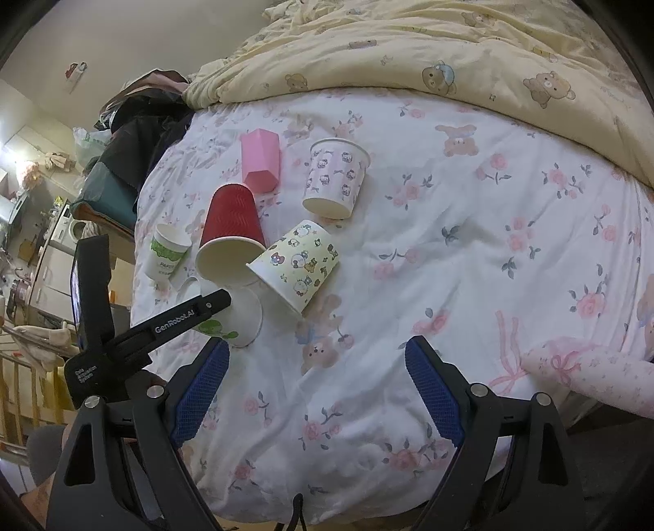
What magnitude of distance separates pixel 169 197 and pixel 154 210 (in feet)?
0.177

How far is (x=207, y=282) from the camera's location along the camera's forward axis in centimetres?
23.9

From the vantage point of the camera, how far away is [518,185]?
17.7 centimetres

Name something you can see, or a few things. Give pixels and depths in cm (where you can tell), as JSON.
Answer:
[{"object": "floral sheet", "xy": [470, 253], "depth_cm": 19.2}, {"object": "cream bear-print quilt", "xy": [449, 53]}]

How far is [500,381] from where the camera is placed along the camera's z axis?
0.435 feet

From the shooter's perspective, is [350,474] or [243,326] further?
[243,326]

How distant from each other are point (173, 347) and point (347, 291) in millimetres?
280

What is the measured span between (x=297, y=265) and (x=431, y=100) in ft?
0.965

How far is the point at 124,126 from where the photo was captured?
65.0cm

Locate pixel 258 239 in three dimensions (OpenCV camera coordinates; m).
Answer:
(-0.064, -0.035, 0.267)

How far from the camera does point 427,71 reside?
0.233 meters

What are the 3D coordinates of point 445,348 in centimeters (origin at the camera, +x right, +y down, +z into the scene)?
(10.1, 6.1, 17.4)

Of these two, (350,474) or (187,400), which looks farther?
(350,474)

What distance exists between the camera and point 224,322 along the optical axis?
23.8 cm

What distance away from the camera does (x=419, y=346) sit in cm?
10.1

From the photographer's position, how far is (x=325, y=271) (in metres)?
0.230

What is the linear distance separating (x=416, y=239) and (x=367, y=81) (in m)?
0.289

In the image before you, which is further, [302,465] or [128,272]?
[128,272]
